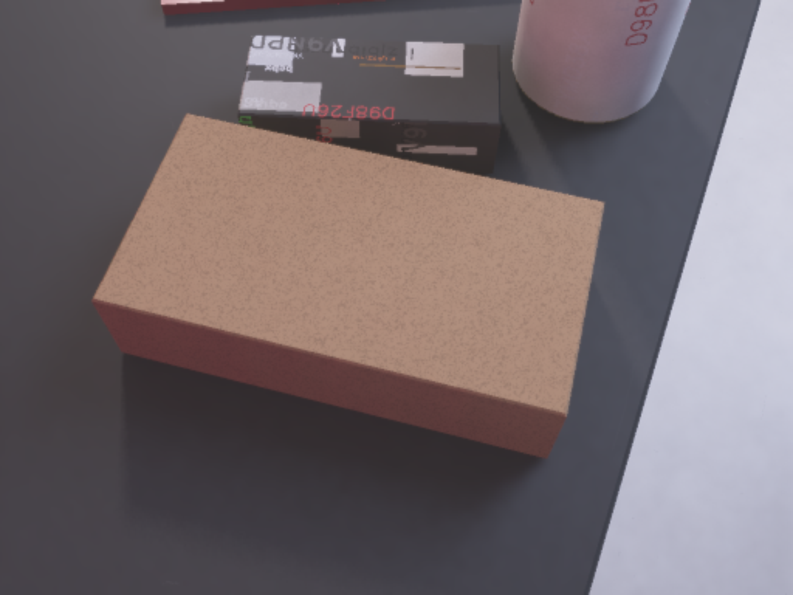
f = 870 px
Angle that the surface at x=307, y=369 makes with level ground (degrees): 90
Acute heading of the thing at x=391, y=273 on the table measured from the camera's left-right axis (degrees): 15
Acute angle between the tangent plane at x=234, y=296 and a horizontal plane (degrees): 0
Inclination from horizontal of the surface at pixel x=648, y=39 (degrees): 90
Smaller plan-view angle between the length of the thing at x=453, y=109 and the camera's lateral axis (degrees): 3
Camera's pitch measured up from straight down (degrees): 30
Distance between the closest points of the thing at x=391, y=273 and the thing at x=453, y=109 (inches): 0.4
